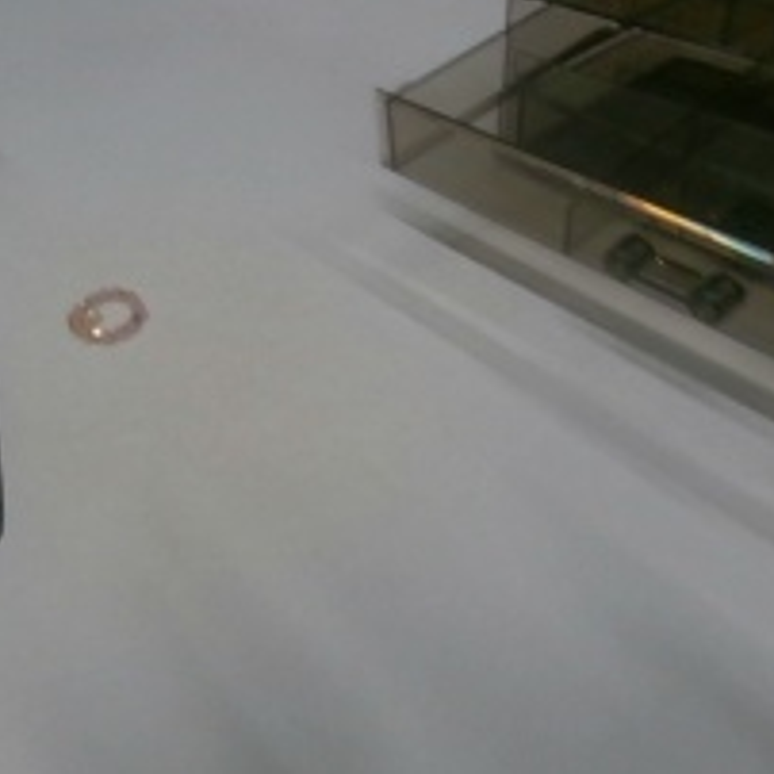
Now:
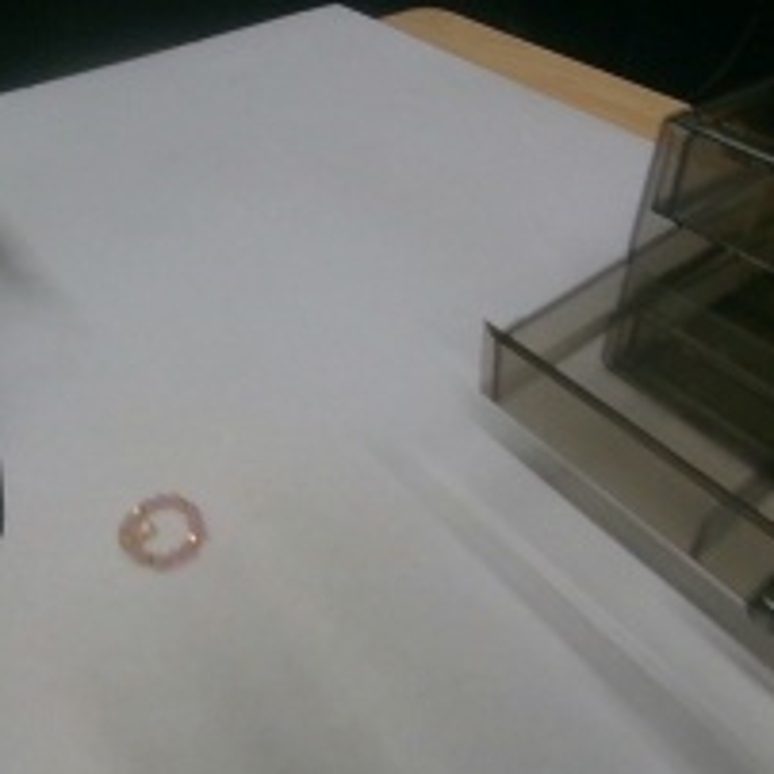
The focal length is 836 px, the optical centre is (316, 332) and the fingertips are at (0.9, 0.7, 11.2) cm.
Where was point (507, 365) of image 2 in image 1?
[401, 124]
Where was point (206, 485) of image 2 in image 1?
[143, 278]
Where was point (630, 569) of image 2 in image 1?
[525, 300]
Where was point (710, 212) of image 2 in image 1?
out of view
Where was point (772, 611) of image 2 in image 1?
[623, 259]
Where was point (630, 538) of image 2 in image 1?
[525, 279]
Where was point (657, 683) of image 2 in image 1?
[548, 372]
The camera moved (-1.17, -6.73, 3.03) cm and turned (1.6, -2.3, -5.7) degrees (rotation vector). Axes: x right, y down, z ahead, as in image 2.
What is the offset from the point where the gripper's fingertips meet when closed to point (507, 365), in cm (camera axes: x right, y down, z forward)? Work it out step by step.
Match in image 1: (401, 124)
Lens distortion: small
Without the rotation = (401, 124) rotated by (-1.6, 2.3, 5.7) degrees = (453, 159)
Disparity in y = 159 - 365 = -206 px
Pixels from centre = 159 - 332 = -173 px
Depth = (focal length * move down - pixels from centre * move ahead) / disparity = (836 * (-6.73) - (-173) * 3.03) / (-206) = (-5626.28 - (-524.19)) / (-206) = -5102.09 / (-206) = 24.8 cm
Right of the camera = (x - centre x) * depth / focal length = (507 - 316) * 24.8 / 836 = 5.7 cm
Down from the camera = (y - centre y) * depth / focal length = (365 - 332) * 24.8 / 836 = 1.0 cm
Offset = (right, down, depth) - fingertips = (5.7, 1.0, 24.8) - (0.9, 0.7, 11.2) = (4.8, 0.3, 13.6) cm
Between the fingers? no
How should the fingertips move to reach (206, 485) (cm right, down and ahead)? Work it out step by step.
Match in image 1: (143, 278)
Lens distortion: small
Without the rotation = (143, 278) rotated by (-1.6, 2.3, 5.7) degrees = (183, 287)
Disparity in y = 287 - 485 = -198 px
Pixels from centre = 287 - 332 = -45 px
Depth = (focal length * move down - pixels from centre * move ahead) / disparity = (836 * (-6.73) - (-45) * 3.03) / (-198) = (-5626.28 - (-136.35)) / (-198) = -5489.93 / (-198) = 27.7 cm
Right of the camera = (x - centre x) * depth / focal length = (206 - 316) * 27.7 / 836 = -3.6 cm
Down from the camera = (y - centre y) * depth / focal length = (485 - 332) * 27.7 / 836 = 5.1 cm
Offset = (right, down, depth) - fingertips = (-3.6, 5.1, 27.7) - (0.9, 0.7, 11.2) = (-4.5, 4.4, 16.5) cm
Between the fingers? no
